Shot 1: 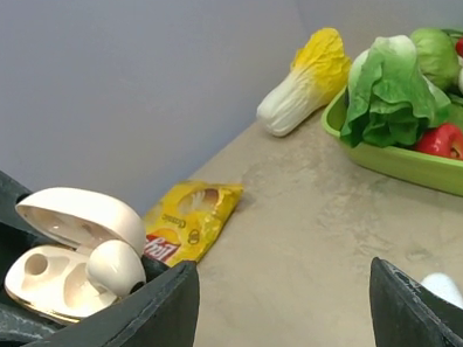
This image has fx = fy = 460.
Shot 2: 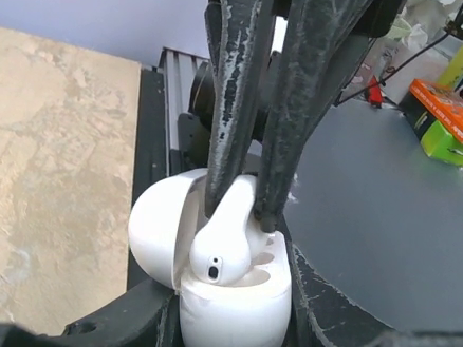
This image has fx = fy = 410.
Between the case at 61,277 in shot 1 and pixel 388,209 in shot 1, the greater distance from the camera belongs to pixel 388,209 in shot 1.
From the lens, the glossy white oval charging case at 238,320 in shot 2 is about 0.078 meters away.
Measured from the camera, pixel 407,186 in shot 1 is 0.615 meters away.
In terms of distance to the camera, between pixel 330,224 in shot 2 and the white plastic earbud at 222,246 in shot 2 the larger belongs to pixel 330,224 in shot 2.
